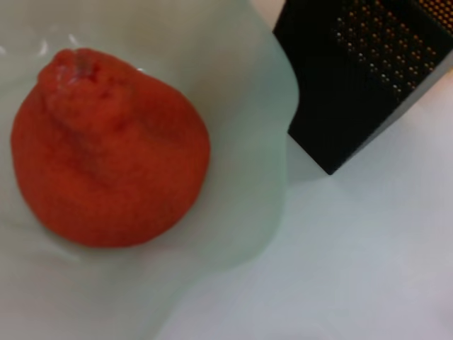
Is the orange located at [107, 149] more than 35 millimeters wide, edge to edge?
yes
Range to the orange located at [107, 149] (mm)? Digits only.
161
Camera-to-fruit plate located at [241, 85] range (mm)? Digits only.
211
